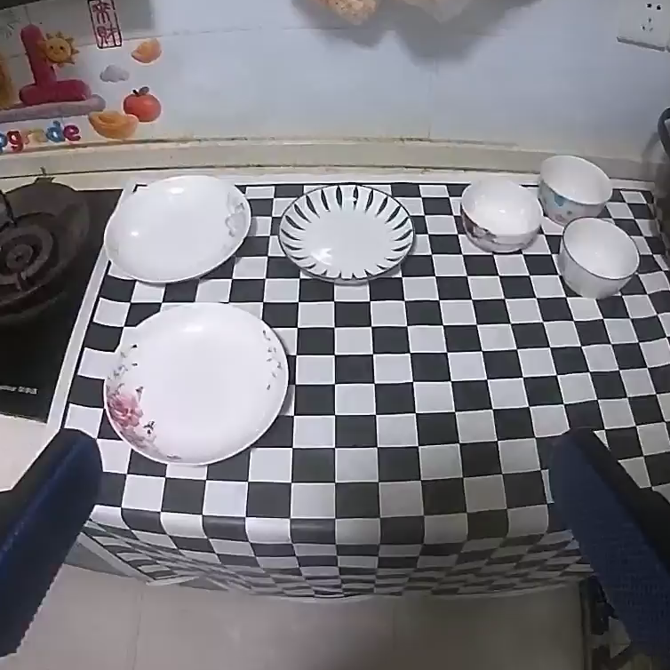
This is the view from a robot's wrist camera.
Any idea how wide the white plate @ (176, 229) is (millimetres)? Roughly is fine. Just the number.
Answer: 217
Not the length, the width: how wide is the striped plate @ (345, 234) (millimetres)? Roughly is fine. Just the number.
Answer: 188
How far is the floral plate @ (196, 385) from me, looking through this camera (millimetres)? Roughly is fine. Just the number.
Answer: 601
